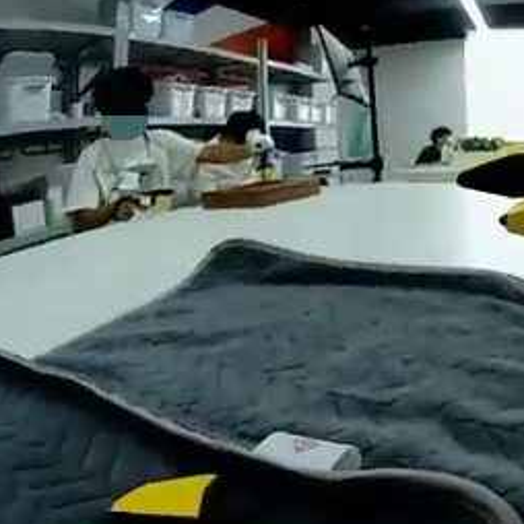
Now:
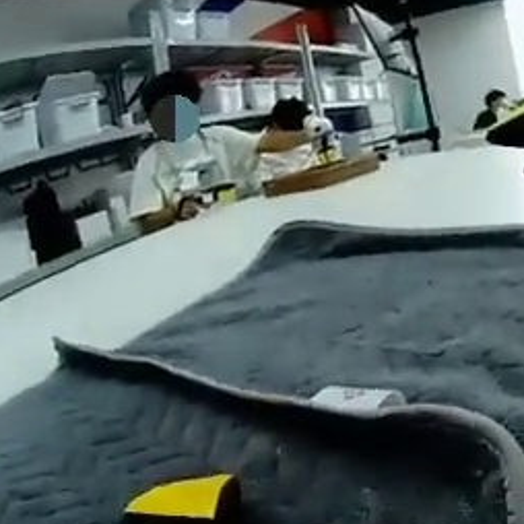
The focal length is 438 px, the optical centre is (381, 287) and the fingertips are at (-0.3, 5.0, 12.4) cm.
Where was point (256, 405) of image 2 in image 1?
[193, 447]
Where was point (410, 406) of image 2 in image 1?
[369, 469]
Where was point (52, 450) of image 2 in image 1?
out of view
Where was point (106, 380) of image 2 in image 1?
[26, 393]
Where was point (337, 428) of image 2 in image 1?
[287, 484]
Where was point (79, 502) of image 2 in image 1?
out of view
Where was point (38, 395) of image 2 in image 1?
out of view
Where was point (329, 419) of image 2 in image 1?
[277, 474]
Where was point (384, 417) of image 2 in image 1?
[343, 481]
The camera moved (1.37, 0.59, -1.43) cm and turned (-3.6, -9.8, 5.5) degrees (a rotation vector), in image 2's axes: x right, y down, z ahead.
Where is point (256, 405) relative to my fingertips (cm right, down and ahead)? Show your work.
Match in image 1: (193, 447)
Lens distortion: too large to triangulate
Depth by eye ~ 17.2 cm
Right of the camera ~ -5.2 cm
Down from the camera ~ 4.9 cm
From the fingertips = (right, down, depth) - fingertips = (-5.2, 4.9, 17.2) - (-0.3, 5.0, 12.4) = (-4.9, -0.1, 4.8) cm
If I closed now, would that point be between the fingertips? no
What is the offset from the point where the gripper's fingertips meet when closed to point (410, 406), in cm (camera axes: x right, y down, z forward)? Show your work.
Match in image 1: (369, 469)
Lens distortion: large, but it mostly cancels out here
With the camera's turn undone = (369, 469) rotated by (3.6, 9.8, -5.5) degrees = (460, 436)
Parallax in x = 460 - 410 = 50 px
Pixels from centre = 460 - 381 = 79 px
Depth = (focal length * move right - pixels from centre * move ahead) / parallax = (438 * 1.37 - 79 * (-1.43)) / 50 = (600.06 - (-112.97)) / 50 = 713.03 / 50 = 14.3 cm
Right of the camera = (x - centre x) * depth / focal length = (410 - 381) * 14.3 / 438 = 0.9 cm
Down from the camera = (y - centre y) * depth / focal length = (406 - 287) * 14.3 / 438 = 3.9 cm
From the fingertips = (right, down, depth) - fingertips = (0.9, 3.9, 14.3) - (-0.3, 5.0, 12.4) = (1.2, -1.1, 1.9) cm
If I closed now, would that point be between the fingertips? no
